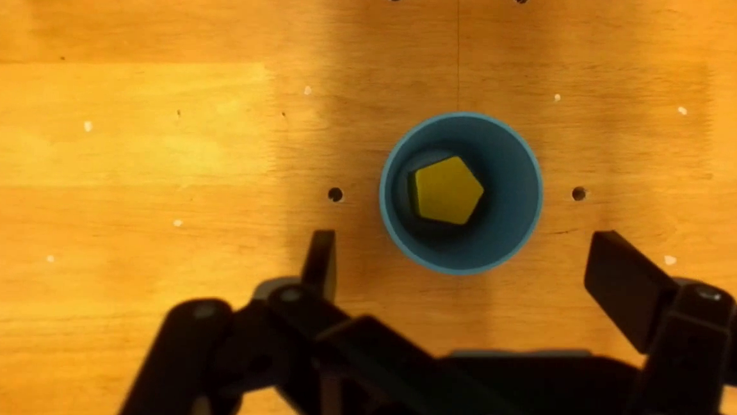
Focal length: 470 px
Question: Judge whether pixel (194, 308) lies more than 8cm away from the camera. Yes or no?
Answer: yes

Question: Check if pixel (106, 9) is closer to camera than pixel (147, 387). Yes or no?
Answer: no

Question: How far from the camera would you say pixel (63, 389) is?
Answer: 31.8cm

